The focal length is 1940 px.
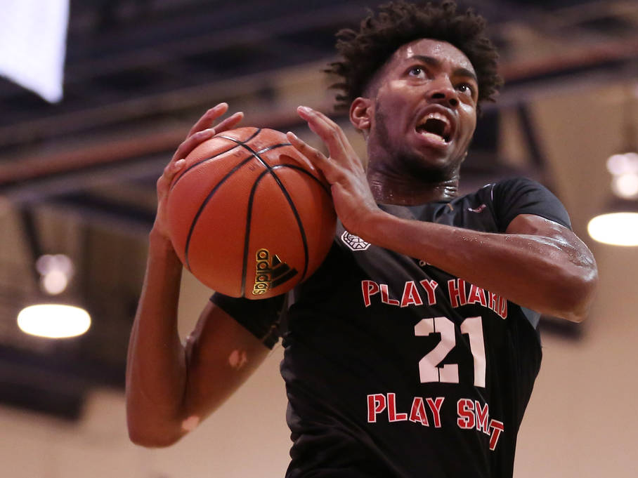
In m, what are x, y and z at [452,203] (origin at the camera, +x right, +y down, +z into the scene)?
(0.35, -0.09, 5.13)

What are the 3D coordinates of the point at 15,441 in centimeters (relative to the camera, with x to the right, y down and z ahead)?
(-367, 244, 2344)

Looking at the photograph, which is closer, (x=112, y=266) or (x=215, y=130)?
(x=215, y=130)

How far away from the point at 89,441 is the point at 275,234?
19.6m

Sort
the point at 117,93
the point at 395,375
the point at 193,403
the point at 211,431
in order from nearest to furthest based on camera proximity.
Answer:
the point at 395,375 → the point at 193,403 → the point at 117,93 → the point at 211,431

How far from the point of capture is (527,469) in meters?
18.7

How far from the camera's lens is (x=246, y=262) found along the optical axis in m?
4.56

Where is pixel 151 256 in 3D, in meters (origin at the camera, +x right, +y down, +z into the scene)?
(-0.44, 0.05, 5.12)

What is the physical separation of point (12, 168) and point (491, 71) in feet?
35.0

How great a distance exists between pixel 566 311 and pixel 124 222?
50.9 ft

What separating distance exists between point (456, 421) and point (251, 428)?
56.5ft

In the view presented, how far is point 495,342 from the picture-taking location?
179 inches

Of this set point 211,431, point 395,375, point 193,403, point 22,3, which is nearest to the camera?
point 395,375

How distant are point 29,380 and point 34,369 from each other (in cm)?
50

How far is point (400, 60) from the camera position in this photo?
5.73 meters

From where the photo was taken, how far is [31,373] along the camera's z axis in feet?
76.3

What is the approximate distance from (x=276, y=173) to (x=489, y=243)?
607mm

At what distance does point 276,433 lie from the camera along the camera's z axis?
2061 cm

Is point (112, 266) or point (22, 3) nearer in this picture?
point (22, 3)

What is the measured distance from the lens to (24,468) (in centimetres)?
2319

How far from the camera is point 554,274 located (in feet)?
14.0

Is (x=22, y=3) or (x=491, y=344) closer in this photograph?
(x=491, y=344)

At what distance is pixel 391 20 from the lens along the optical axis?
5.95 m
